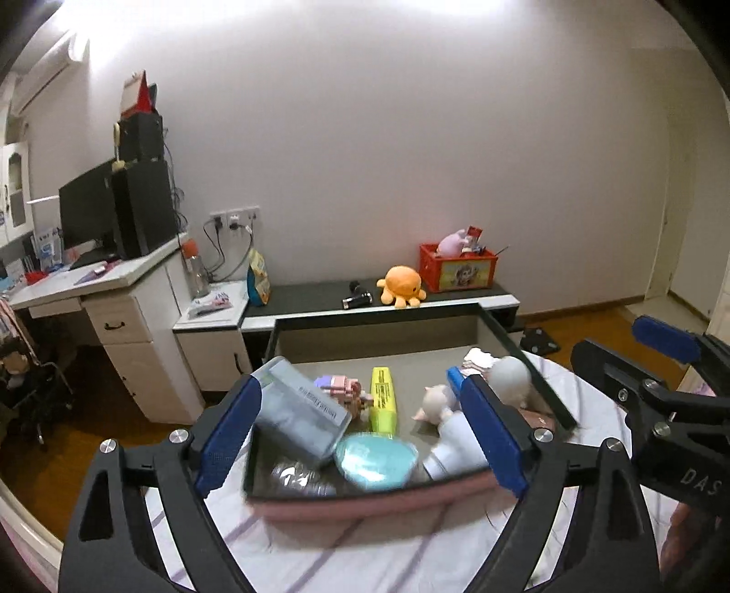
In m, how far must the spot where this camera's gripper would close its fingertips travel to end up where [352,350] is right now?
0.231

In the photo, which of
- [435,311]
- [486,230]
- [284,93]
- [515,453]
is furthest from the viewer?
[486,230]

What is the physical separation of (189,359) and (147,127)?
0.981 metres

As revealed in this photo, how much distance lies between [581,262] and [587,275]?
0.160 meters

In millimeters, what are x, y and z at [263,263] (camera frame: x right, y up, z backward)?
(-412, 158, -1173)

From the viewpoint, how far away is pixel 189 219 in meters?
1.114

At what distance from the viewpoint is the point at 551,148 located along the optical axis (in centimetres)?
114.2

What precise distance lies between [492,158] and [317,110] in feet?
2.820

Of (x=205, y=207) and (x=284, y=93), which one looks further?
(x=205, y=207)

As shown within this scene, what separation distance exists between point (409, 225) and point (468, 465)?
1.208 metres

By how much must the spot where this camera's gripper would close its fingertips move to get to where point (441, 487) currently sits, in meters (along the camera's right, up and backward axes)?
(0.059, -0.097, -0.030)

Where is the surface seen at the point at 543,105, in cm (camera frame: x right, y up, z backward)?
(103.5, 108.5, -101.9)

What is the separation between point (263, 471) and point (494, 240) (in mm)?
1498

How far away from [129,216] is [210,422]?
1.109m

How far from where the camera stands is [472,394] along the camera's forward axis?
99 mm

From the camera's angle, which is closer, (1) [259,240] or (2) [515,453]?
(2) [515,453]

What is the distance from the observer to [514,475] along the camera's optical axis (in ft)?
0.198

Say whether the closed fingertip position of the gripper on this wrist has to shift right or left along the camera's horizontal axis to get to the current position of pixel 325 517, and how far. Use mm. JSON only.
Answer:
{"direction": "left", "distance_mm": 25}

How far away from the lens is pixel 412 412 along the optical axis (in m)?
0.276

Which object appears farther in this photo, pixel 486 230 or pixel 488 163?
pixel 486 230

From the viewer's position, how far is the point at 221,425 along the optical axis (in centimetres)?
7.7

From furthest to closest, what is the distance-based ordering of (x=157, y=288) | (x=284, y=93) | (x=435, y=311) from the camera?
1. (x=284, y=93)
2. (x=157, y=288)
3. (x=435, y=311)

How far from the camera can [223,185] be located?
107.3 cm

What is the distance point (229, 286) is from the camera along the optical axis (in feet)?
3.970

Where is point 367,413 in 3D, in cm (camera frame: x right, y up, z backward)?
(0.9, -11.8, -27.5)

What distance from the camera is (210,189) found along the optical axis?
107.1cm

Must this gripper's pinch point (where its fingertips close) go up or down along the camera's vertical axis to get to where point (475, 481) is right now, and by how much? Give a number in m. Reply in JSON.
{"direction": "down", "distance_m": 0.100}
